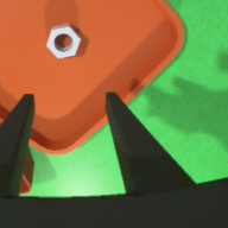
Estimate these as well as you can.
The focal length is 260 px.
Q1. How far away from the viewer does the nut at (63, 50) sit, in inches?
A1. roughly 10.8 inches

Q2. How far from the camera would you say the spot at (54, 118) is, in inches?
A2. roughly 13.0 inches

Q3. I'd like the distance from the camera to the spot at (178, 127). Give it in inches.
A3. roughly 15.0 inches

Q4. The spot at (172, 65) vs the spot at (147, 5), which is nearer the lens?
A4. the spot at (147, 5)

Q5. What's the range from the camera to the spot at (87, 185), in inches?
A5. roughly 16.2 inches

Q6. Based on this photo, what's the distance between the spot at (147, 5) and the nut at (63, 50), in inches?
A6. roughly 4.3 inches

